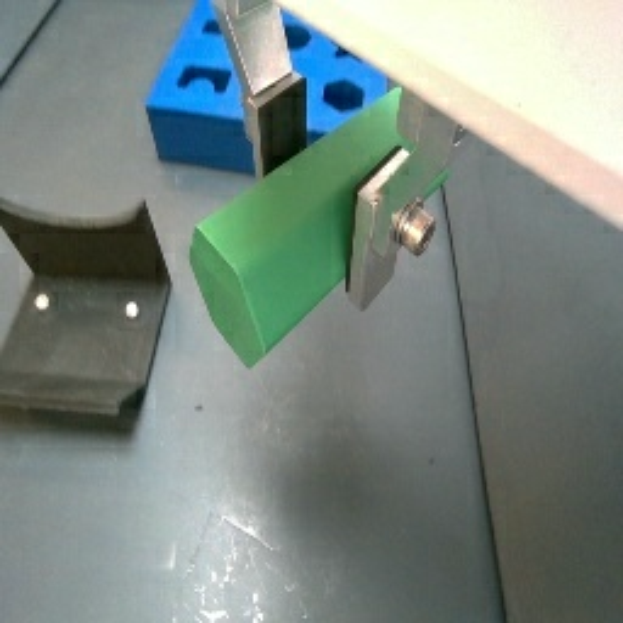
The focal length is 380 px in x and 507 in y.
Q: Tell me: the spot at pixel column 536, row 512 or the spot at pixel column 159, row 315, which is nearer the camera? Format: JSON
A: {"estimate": "spot at pixel column 536, row 512"}
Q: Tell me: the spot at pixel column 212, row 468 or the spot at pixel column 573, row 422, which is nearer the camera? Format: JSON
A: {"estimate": "spot at pixel column 573, row 422"}
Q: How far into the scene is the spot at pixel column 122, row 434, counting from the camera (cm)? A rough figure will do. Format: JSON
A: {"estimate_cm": 27}
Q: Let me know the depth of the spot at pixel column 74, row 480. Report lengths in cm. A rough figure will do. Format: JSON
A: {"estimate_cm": 26}
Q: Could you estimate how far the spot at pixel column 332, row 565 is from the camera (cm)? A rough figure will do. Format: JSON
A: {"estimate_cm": 24}
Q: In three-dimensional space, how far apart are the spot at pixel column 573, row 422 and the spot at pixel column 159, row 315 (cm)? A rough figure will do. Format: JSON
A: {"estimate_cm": 30}
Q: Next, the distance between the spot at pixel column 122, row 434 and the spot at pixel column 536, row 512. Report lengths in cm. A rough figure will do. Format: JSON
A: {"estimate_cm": 28}
